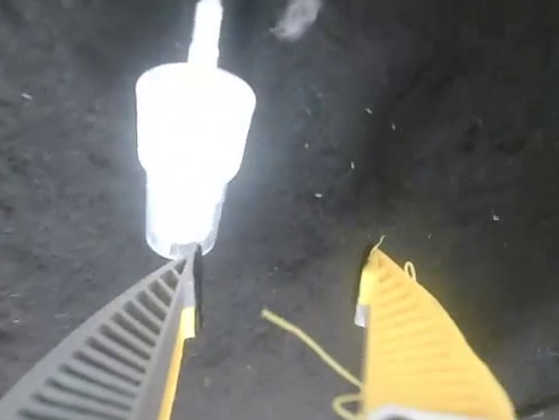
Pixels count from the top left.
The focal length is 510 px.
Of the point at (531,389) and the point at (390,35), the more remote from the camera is the point at (531,389).
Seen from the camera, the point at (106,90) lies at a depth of 4.5 inches.
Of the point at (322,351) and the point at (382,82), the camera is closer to the point at (382,82).
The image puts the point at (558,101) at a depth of 5.5 inches.
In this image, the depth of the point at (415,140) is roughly 5.4 inches.
